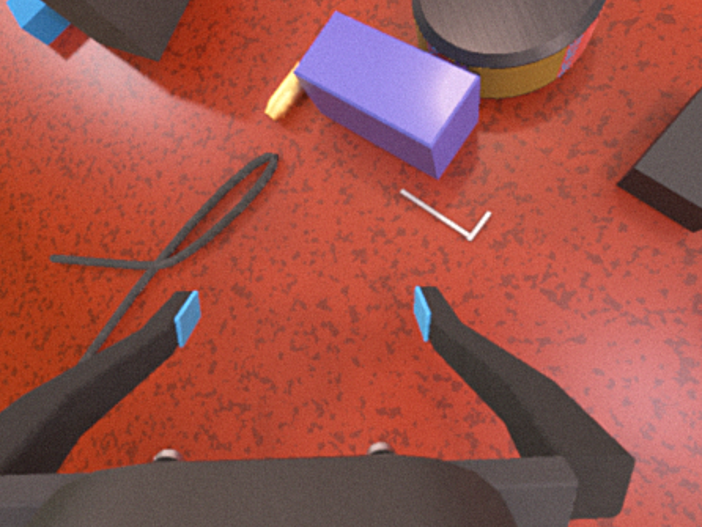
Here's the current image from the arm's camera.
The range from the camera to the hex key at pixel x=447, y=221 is 199 mm.
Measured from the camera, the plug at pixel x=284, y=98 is 222 mm away.
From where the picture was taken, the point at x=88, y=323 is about 251 mm away.
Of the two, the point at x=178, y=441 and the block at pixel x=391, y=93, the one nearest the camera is the block at pixel x=391, y=93.
